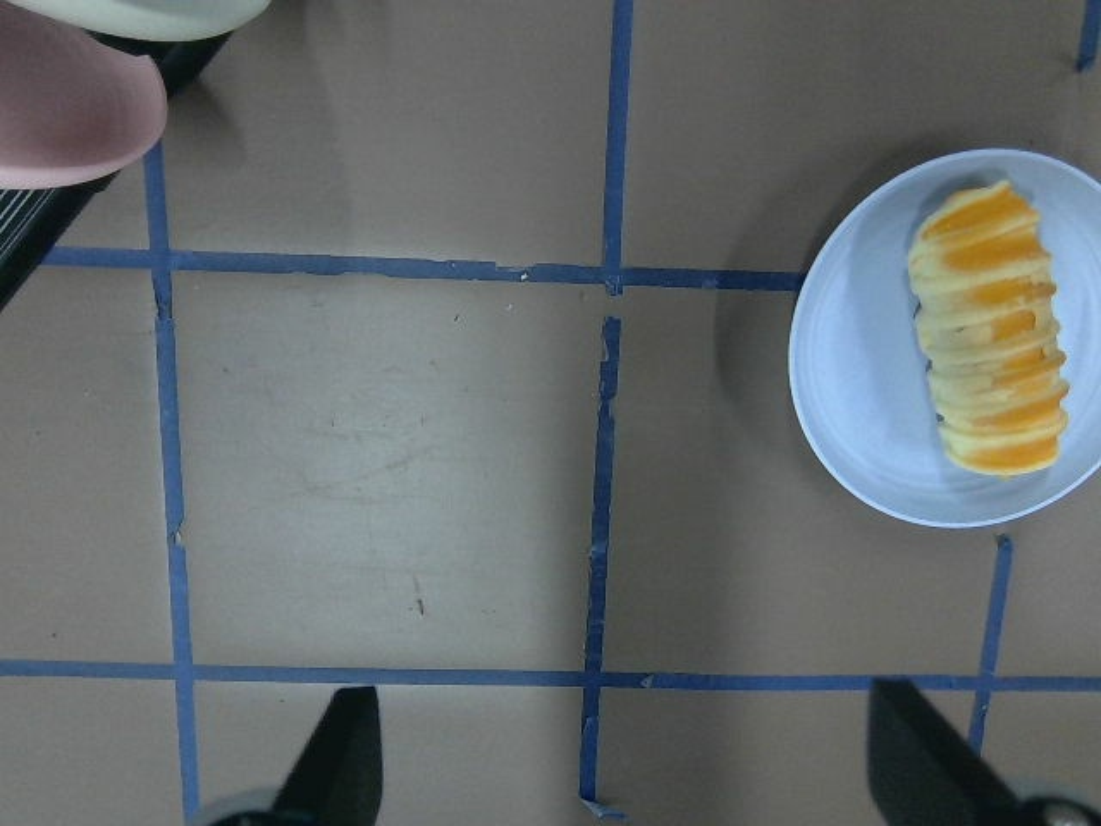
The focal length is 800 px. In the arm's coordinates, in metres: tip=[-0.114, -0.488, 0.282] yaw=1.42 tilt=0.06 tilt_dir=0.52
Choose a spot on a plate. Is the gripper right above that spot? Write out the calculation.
Plate: pixel (862, 400)
Going straight down, the gripper lands at: (560, 435)
Error right in the image ≈ 0.169 m
Error up in the image ≈ 0.017 m
Image right, in the arm's axes = (cos(yaw), sin(yaw)) = (cos(1.42), sin(1.42)) = (0.150, 0.989)
Image up, in the arm's axes = (-sin(yaw), cos(yaw)) = (-0.989, 0.150)
Move = error right × image right + error up × image up = 0.169 × (0.150, 0.989) + 0.017 × (-0.989, 0.150) = (0.009, 0.170) m
Goal = tip + move = (-0.114, -0.488) + (0.009, 0.170) = (-0.105, -0.318) m
Length of the move = √(0.009² + 0.170²) = 0.170 m
Lined up (within 0.02 m)? 0.170 ≥ 0.02, so no
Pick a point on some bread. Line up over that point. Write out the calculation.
Bread: pixel (981, 262)
Going straight down, the gripper lands at: (560, 435)
Error right in the image ≈ 0.207 m
Error up in the image ≈ 0.090 m
Image right, in the arm's axes = (cos(yaw), sin(yaw)) = (cos(1.42), sin(1.42)) = (0.150, 0.989)
Image up, in the arm's axes = (-sin(yaw), cos(yaw)) = (-0.989, 0.150)
Move = error right × image right + error up × image up = 0.207 × (0.150, 0.989) + 0.090 × (-0.989, 0.150) = (-0.058, 0.218) m
Goal = tip + move = (-0.114, -0.488) + (-0.058, 0.218) = (-0.172, -0.270) m
Length of the move = √((-0.058)² + 0.218²) = 0.226 m
Lined up before the move (within 0.02 m)? 0.226 ≥ 0.02, so no
